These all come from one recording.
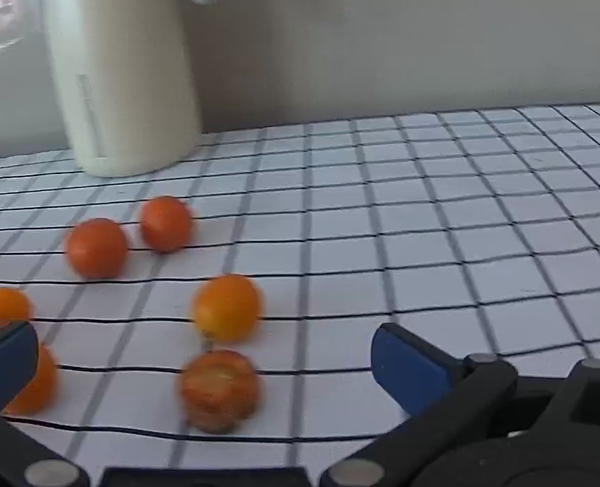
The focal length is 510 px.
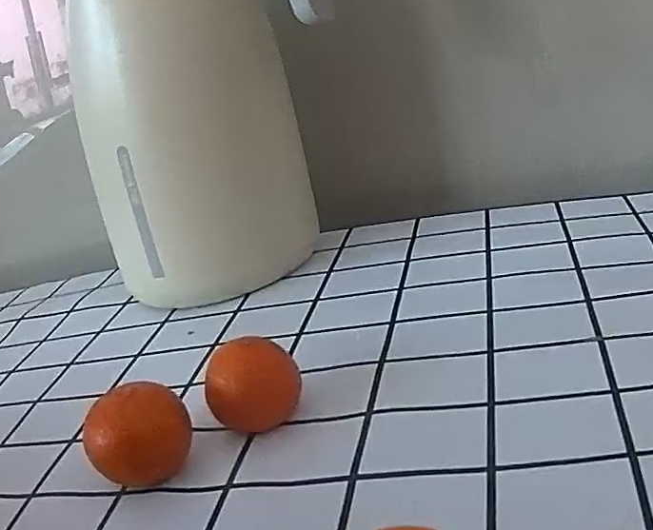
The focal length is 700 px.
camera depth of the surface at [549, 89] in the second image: 46.4 cm
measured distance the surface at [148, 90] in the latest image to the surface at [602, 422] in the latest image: 28.8 cm
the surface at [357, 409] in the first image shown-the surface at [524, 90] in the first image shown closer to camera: the surface at [357, 409] in the first image shown
